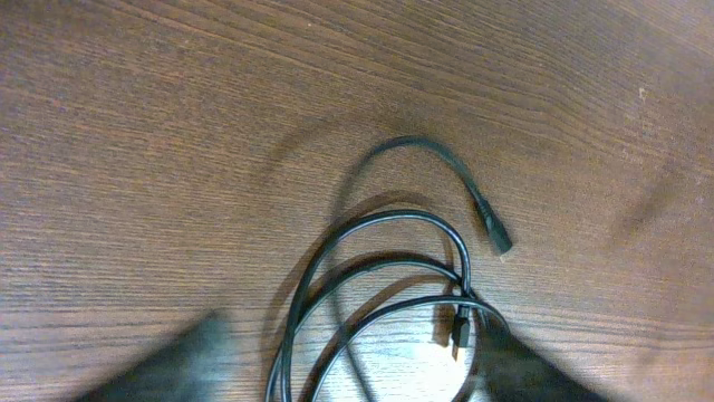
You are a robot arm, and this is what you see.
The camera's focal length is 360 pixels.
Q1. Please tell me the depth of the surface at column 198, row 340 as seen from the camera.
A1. Roughly 0.074 m

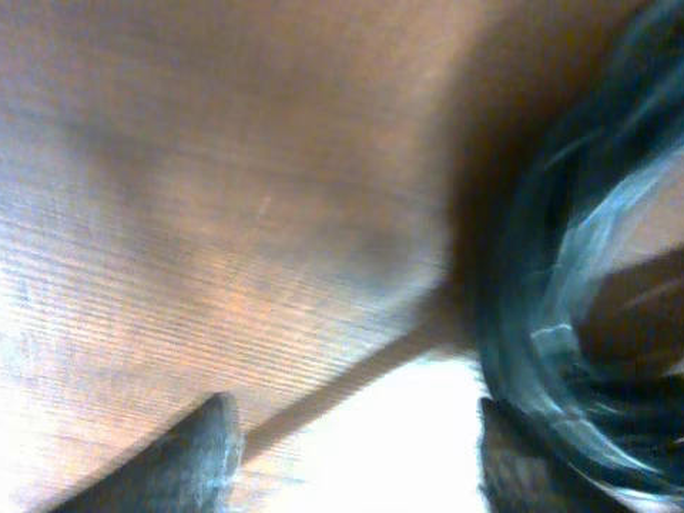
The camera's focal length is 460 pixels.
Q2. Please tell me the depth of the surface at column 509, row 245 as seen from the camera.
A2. Roughly 0.108 m

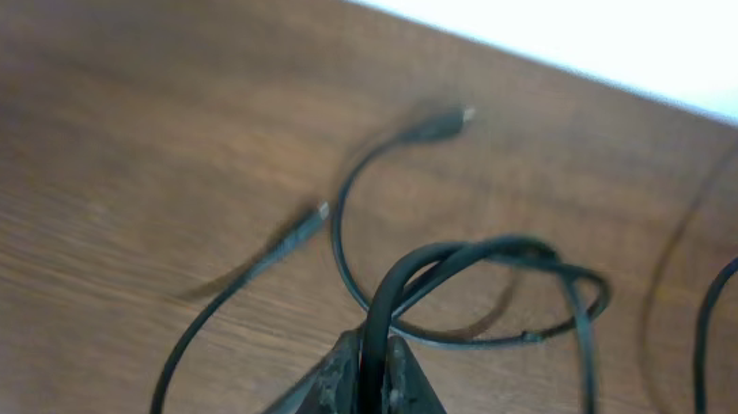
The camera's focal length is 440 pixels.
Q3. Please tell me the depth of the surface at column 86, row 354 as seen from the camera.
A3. Roughly 0.264 m

